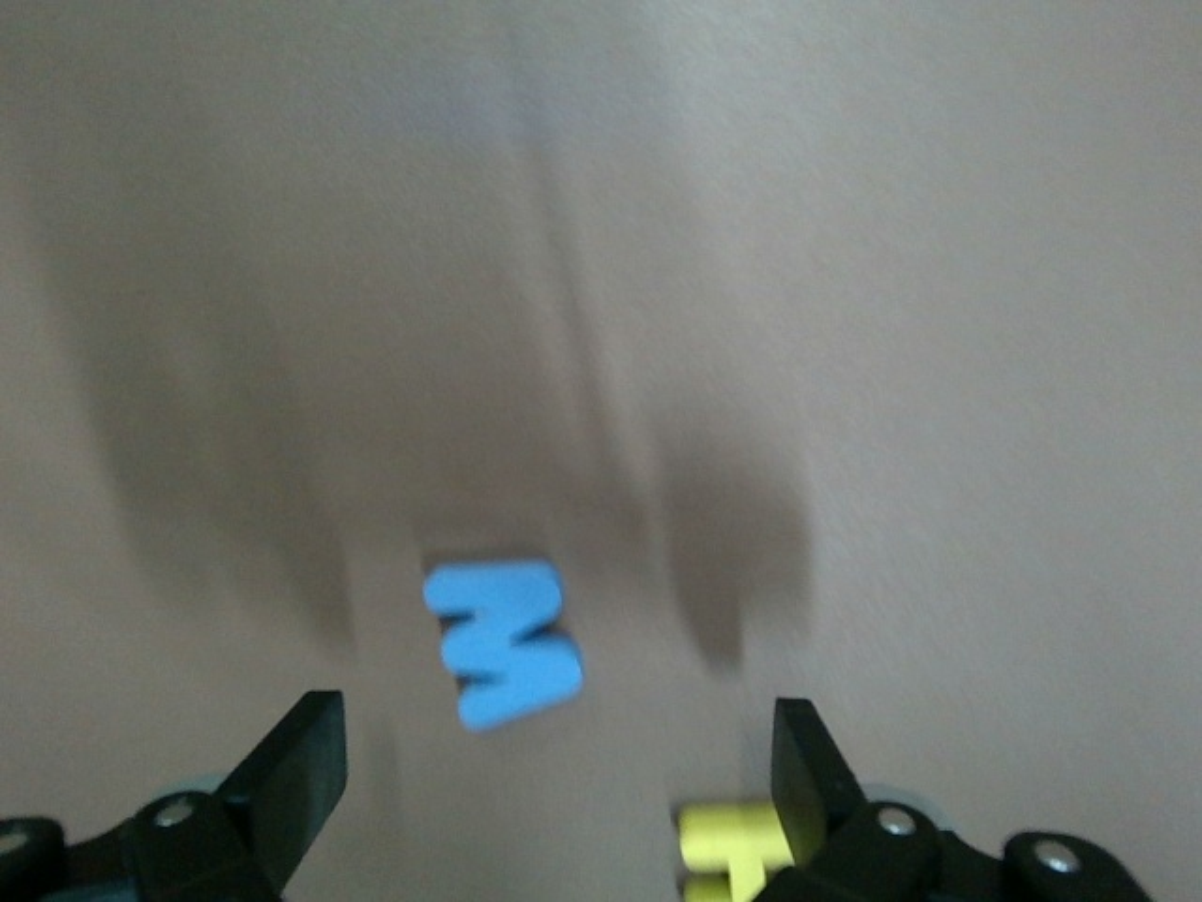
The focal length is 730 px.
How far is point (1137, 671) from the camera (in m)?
0.168
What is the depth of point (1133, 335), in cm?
15.5
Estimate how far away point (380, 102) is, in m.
0.155
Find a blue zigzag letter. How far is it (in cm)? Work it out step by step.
Pixel: (519, 671)
Opposite edges: (484, 563), (528, 712)
Apparent size = sqrt((528 - 484)^2 + (712 - 563)^2) = 155 px
Real size ≈ 3.8 cm
Distance = focal length * real size / apparent size = 730 * 3.8 / 155 = 17.9 cm
